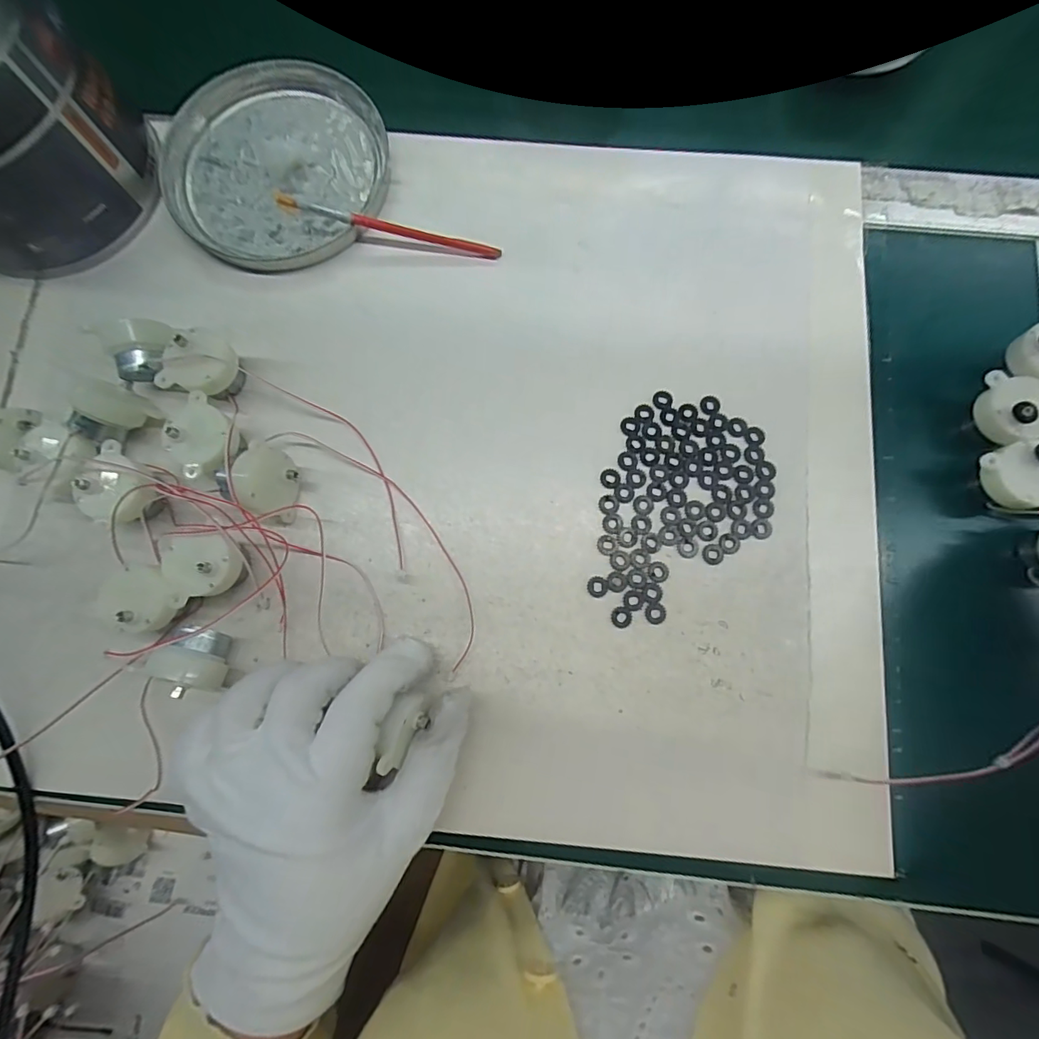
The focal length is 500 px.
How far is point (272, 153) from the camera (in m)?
0.287
